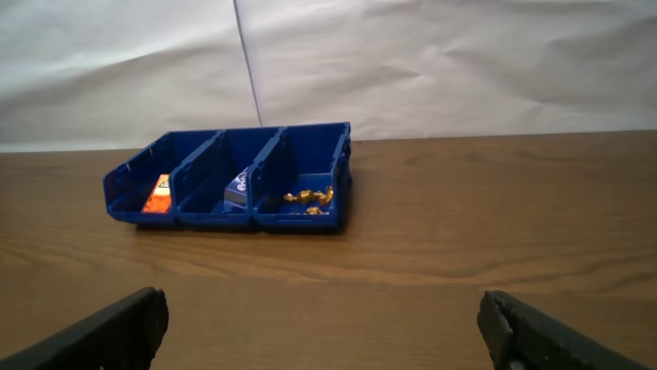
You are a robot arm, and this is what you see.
Looking through the camera, point (233, 337) is about 288 millimetres away.
Between point (302, 355) and point (231, 24), the lens is nearest to point (302, 355).
Comparing how far point (248, 290) and point (196, 126) are from the camera, the nearer is point (248, 290).
When point (364, 280) and point (94, 246) are compared by camera distance, the farther is point (94, 246).
Straight-line distance, point (248, 290) to point (233, 337): 52 millimetres.
The direct distance between point (302, 355) and point (196, 126) works out to 527 millimetres.
Point (94, 246) and point (364, 280) sit about 351 millimetres from each other.
